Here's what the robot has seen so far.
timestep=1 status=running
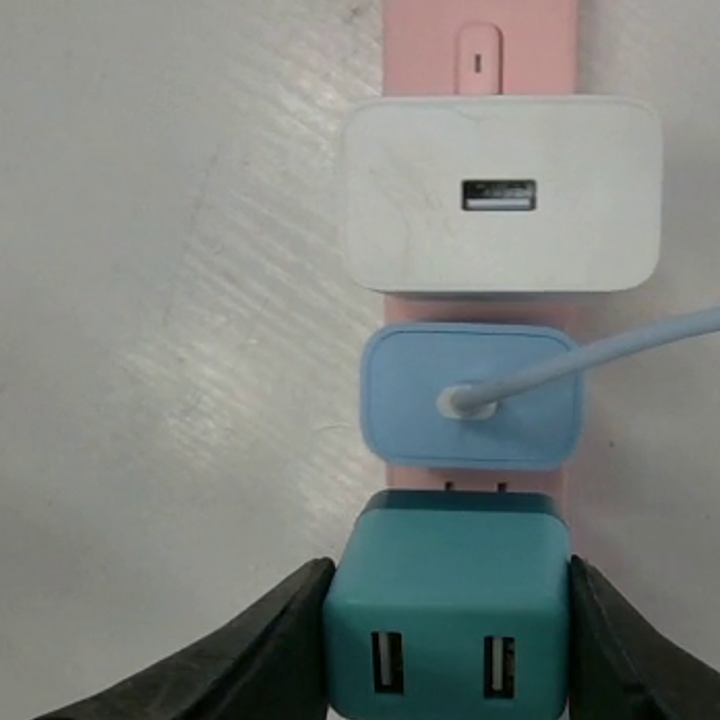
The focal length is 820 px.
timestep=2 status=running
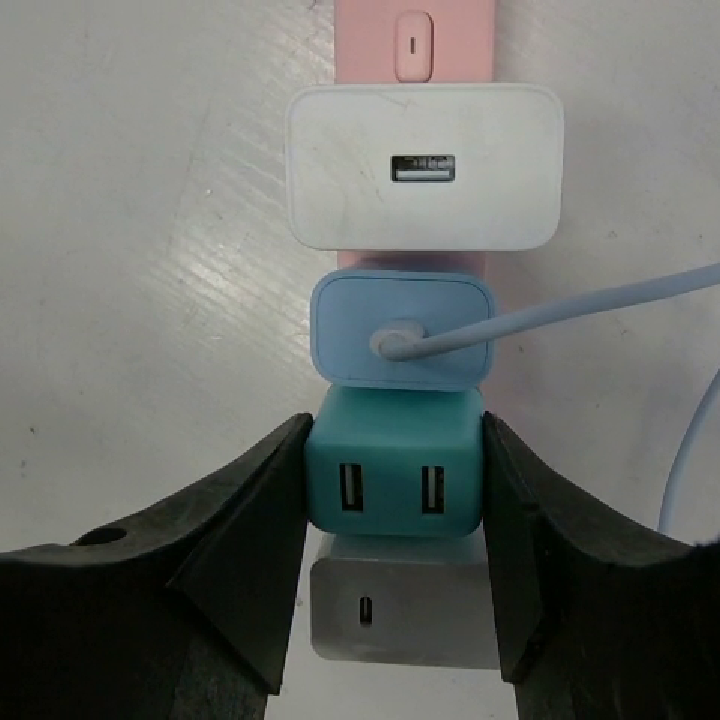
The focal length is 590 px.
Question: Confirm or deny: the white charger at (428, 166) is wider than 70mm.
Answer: No.

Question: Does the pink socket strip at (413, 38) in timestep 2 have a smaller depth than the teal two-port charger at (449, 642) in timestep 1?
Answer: No.

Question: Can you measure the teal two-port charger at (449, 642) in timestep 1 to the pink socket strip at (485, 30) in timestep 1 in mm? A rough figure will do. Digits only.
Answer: 136

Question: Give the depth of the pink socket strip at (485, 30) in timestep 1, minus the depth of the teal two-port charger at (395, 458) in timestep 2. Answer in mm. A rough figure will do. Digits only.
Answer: 53

